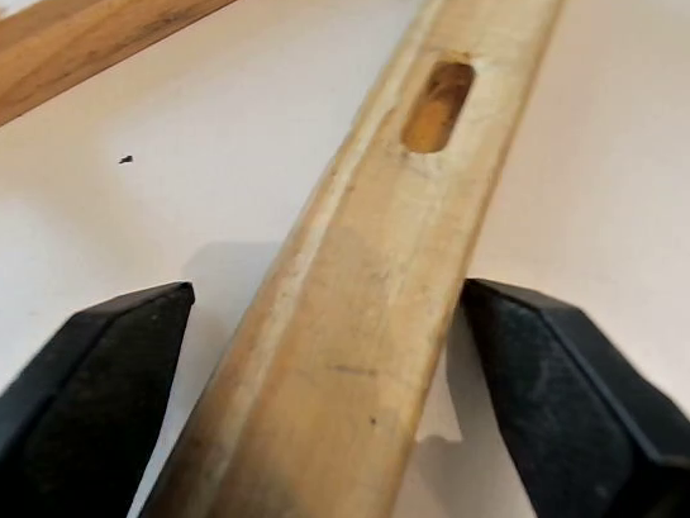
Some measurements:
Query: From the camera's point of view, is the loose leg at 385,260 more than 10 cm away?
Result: No
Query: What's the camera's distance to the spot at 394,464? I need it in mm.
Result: 65 mm
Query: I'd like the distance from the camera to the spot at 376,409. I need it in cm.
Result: 6.9 cm
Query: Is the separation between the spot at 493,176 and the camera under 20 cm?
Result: Yes
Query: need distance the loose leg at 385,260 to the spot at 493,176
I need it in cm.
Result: 3.4 cm
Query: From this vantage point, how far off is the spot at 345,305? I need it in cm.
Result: 7.7 cm
